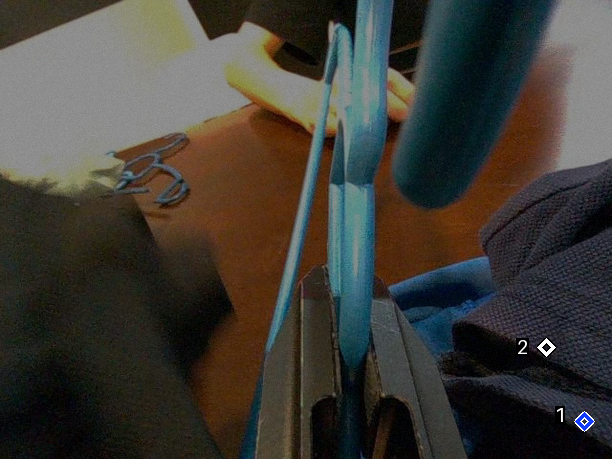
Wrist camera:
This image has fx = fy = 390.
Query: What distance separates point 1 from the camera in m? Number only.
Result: 0.083
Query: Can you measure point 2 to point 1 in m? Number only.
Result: 0.017
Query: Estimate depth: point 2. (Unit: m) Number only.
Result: 0.096
